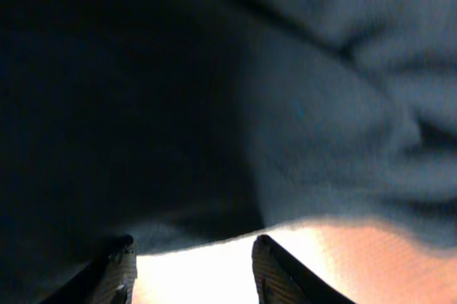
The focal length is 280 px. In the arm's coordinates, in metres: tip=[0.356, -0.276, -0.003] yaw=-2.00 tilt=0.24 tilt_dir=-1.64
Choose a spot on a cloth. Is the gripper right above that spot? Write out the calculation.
Cloth: at (184, 123)
Where the gripper would land: (188, 233)
Gap right in the image: about 0.000 m
Gap up in the image: about 0.041 m
Image right, in the arm's axes = (cos(yaw), sin(yaw)) = (cos(-2.00), sin(-2.00)) = (-0.416, -0.909)
Image up, in the arm's axes = (-sin(yaw), cos(yaw)) = (0.909, -0.416)
Move = gap right * image right + gap up * image up = 0.000 * (-0.416, -0.909) + 0.041 * (0.909, -0.416) = (0.037, -0.017) m
Goal = tip + move = (0.356, -0.276) + (0.037, -0.017) = (0.393, -0.293) m
Distance to move = sqrt(0.037^2 + (-0.017)^2) = 0.041 m
Lined up (within 0.02 m)? 0.041 >= 0.02, so no
